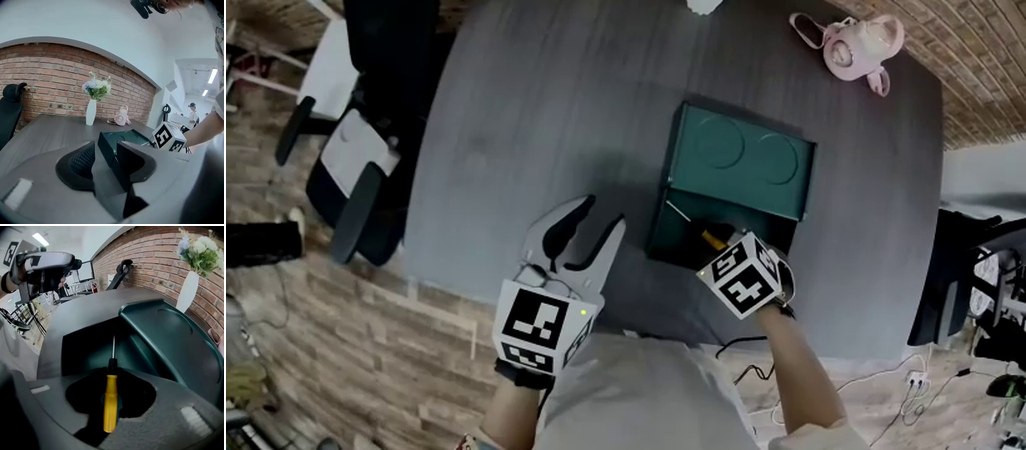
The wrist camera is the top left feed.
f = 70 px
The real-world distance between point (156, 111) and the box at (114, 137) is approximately 1264 mm.
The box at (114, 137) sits 311 mm from the camera.
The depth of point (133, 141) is 311 mm.
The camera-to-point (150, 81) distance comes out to 944 mm.
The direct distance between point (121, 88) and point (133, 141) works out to 656 mm.
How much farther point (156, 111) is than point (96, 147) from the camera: 903 mm.
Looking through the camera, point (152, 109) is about 1276 mm away.
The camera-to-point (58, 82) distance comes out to 448 mm.
